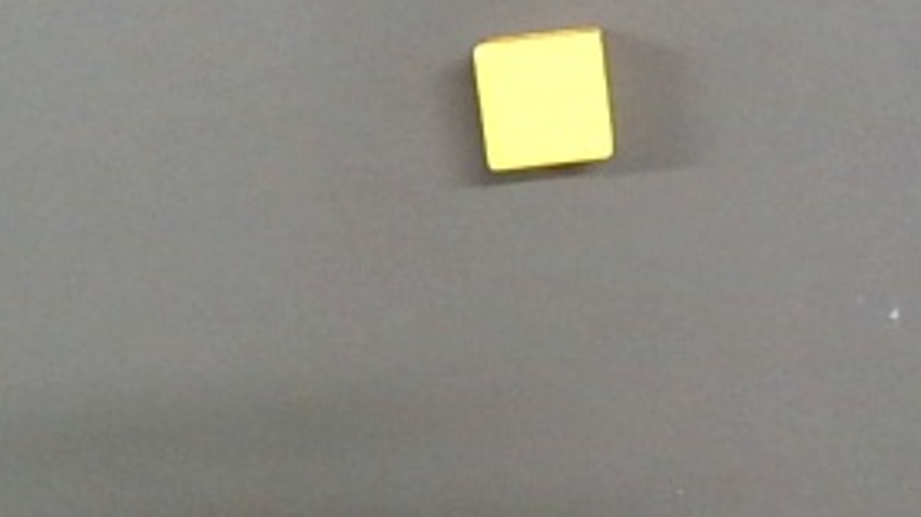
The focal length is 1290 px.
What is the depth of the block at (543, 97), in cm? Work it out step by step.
Real size ≈ 5.2 cm
Edges: (536, 36), (551, 164)
Apparent size = √((551 − 536)² + (164 − 36)²) = 129 px
Distance = focal length × real size ÷ apparent size = 1290 × 5.2 ÷ 129 = 52.0 cm
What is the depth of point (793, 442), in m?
0.581
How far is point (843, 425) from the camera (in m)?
0.579
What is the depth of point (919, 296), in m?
0.567
